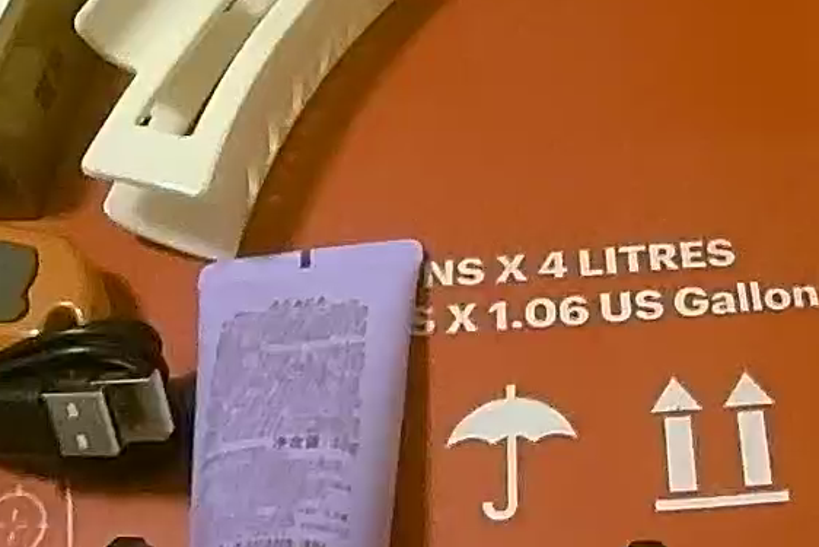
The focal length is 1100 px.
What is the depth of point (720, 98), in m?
0.23
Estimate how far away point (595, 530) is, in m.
0.18
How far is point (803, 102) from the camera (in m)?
0.22
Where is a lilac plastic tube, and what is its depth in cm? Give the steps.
Pixel: (300, 458)
Opposite edges: (188, 517), (388, 537)
Size in the image = sqrt((388 - 188)^2 + (537 - 517)^2) = 201 px
Real size: about 3.3 cm
Depth = focal length * real size / size in the image = 1100 * 3.3 / 201 = 18.1 cm
